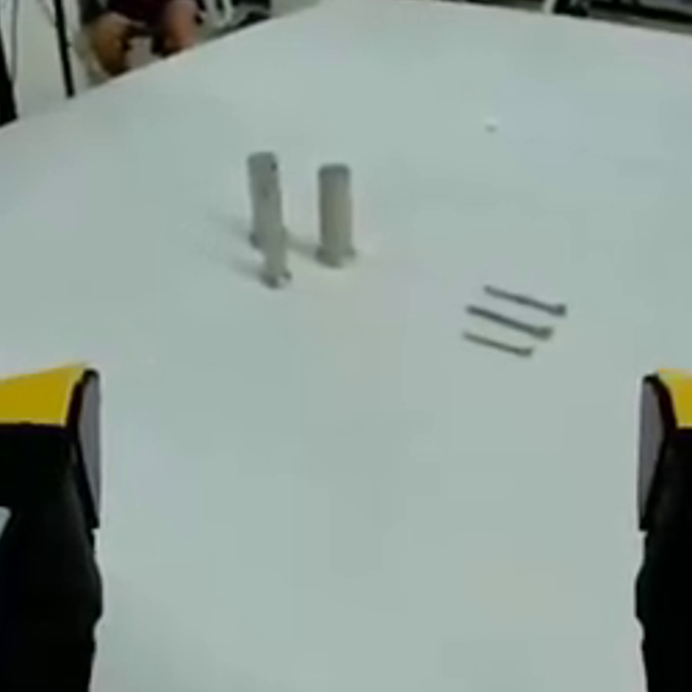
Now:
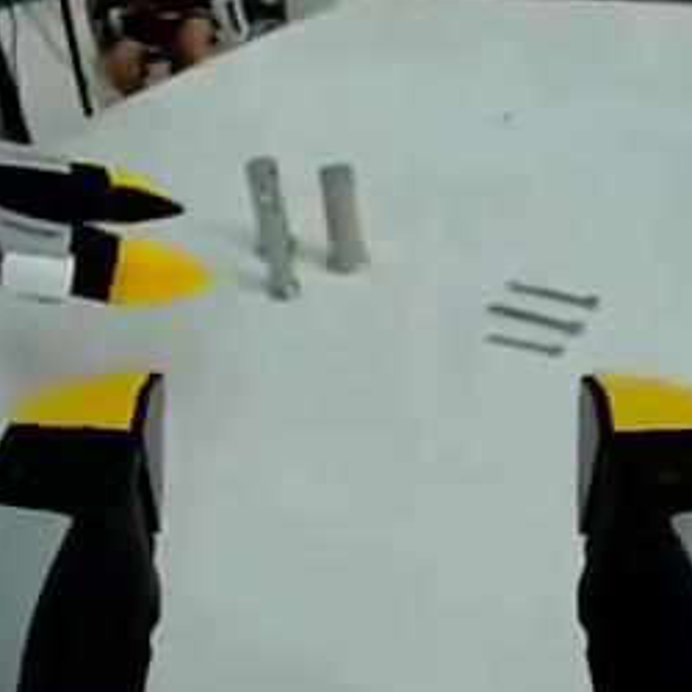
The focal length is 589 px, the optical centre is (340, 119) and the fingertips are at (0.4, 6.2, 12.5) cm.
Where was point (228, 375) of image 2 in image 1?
[217, 358]
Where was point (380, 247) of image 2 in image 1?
[367, 244]
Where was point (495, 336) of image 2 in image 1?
[470, 336]
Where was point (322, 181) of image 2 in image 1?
[320, 179]
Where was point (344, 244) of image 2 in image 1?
[334, 240]
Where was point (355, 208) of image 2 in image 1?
[349, 207]
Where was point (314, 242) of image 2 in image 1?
[305, 235]
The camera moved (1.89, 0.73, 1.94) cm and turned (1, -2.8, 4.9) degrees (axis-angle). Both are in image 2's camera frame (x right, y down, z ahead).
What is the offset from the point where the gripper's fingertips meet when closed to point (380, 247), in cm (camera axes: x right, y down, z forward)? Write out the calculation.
Same point in image 1: (367, 244)
Lens distortion: small
Without the rotation = (367, 244) rotated by (-1, 2.8, -4.9) degrees = (407, 251)
Shift in x = 407 - 380 = 27 px
Pixels from centre = 407 - 340 = 67 px
Depth = (focal length · move right - pixels from centre · move ahead) / shift = (589 · 1.89 - 67 · 1.94) / 27 = (1113.21 - 129.98) / 27 = 983.23 / 27 = 36.4 cm
Right of the camera ≈ 2.5 cm
Down from the camera ≈ 8.1 cm
Offset = (right, down, depth) - fingertips = (2.5, 8.1, 36.4) - (0.4, 6.2, 12.5) = (2.1, 1.9, 23.9) cm
Between the fingers? no
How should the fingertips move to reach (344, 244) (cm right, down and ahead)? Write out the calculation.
Same point in image 1: (334, 240)
Lens distortion: small
Without the rotation = (334, 240) rotated by (-1, 2.8, -4.9) degrees = (374, 250)
Shift in x = 374 - 344 = 30 px
Pixels from centre = 374 - 340 = 34 px
Depth = (focal length · move right - pixels from centre · move ahead) / shift = (589 · 1.89 - 34 · 1.94) / 30 = (1113.21 - 65.96) / 30 = 1047.25 / 30 = 34.9 cm
Right of the camera = (x - centre x) · depth / focal length = (344 - 340) · 34.9 / 589 = 0.2 cm
Down from the camera = (y - centre y) · depth / focal length = (244 - 119) · 34.9 / 589 = 7.4 cm
Offset = (right, down, depth) - fingertips = (0.2, 7.4, 34.9) - (0.4, 6.2, 12.5) = (-0.2, 1.2, 22.4) cm
Between the fingers? no
